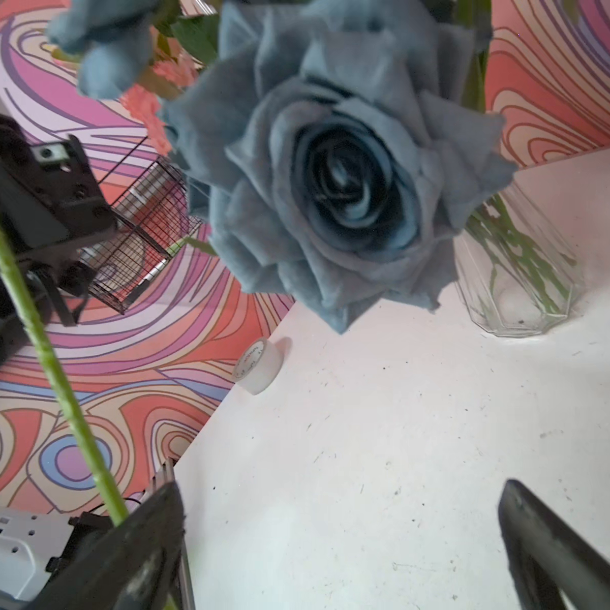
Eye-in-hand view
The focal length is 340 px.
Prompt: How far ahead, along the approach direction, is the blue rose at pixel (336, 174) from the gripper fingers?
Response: ~3.2 centimeters

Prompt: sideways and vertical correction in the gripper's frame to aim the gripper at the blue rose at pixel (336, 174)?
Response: 0.3 centimeters to the left, then 7.6 centimeters up

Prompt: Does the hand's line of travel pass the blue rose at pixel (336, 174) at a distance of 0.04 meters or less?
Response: no

